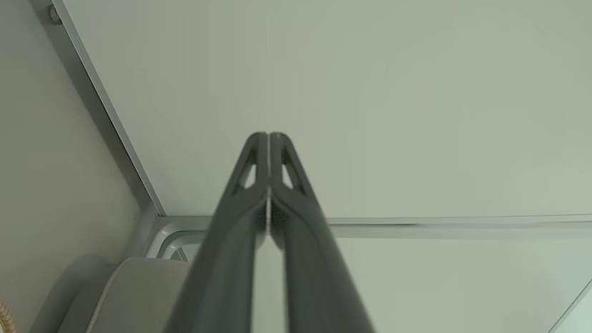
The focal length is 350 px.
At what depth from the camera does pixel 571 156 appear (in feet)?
2.261

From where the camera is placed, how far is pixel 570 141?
0.665 m

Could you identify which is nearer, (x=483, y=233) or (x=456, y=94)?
(x=456, y=94)

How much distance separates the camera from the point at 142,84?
62.6 centimetres

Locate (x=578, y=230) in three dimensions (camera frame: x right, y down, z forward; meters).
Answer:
(0.610, 0.135, 0.821)

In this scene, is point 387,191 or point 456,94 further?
point 387,191

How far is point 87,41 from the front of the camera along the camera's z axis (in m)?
0.566

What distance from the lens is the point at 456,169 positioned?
734 millimetres

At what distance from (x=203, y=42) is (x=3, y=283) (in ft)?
1.638

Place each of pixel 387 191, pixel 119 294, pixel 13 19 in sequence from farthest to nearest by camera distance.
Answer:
1. pixel 387 191
2. pixel 119 294
3. pixel 13 19

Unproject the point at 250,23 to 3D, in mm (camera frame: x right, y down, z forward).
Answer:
(-72, -232, 540)

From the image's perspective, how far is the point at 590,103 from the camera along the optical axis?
0.609 meters

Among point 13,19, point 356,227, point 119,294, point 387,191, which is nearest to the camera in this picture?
point 13,19

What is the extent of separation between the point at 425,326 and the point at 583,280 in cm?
44.8

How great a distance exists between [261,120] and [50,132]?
1.303ft

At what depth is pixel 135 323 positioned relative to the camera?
0.591m

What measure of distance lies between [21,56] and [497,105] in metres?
0.819

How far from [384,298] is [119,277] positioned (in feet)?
2.432

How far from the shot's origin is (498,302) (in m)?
1.053

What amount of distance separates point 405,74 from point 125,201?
2.321 ft

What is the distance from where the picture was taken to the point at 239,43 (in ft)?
1.851

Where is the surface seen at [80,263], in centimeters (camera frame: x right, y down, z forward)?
(-43.7, 20.0, 68.8)
